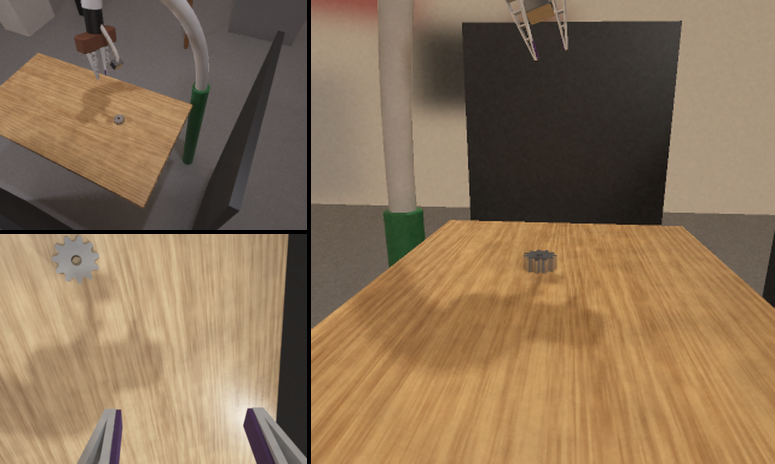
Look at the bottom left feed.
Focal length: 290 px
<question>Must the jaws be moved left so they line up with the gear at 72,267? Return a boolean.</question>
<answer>true</answer>
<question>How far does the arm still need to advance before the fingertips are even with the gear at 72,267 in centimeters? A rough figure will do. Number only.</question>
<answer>27</answer>
